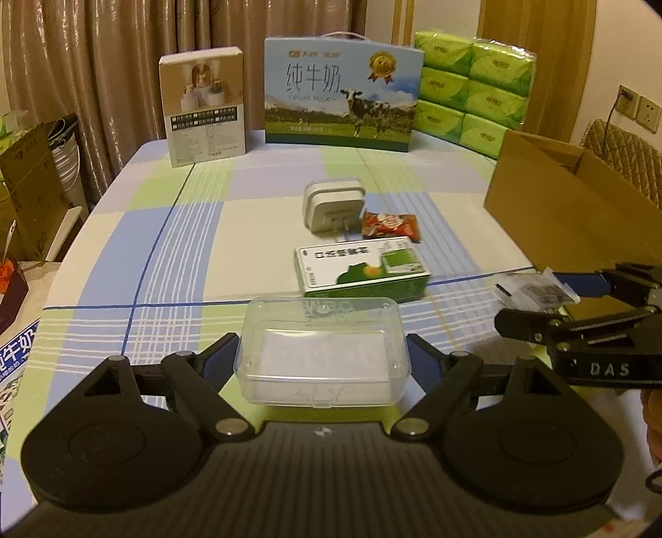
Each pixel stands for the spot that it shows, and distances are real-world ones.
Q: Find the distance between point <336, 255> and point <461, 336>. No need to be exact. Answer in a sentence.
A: The estimated distance from point <461, 336> to point <336, 255> is 0.13 metres.
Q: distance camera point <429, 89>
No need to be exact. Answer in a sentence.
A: Along the camera's viewing axis, point <429, 89> is 0.57 metres out.
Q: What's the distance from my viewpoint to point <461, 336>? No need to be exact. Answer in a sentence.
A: Along the camera's viewing axis, point <461, 336> is 0.25 metres out.
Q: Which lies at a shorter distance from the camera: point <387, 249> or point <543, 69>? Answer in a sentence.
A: Of the two, point <387, 249> and point <543, 69>, the one nearest the camera is point <387, 249>.
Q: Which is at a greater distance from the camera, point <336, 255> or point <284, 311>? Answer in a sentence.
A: Between point <284, 311> and point <336, 255>, the one that lies farther from the camera is point <336, 255>.
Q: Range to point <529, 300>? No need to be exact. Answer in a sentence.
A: The depth of point <529, 300> is 0.16 metres.
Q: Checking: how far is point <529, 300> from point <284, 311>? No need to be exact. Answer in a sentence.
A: The vector from point <529, 300> to point <284, 311> has a length of 0.14 metres.
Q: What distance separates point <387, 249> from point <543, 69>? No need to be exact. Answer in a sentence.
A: A string stretched from point <387, 249> to point <543, 69> would measure 0.80 metres.
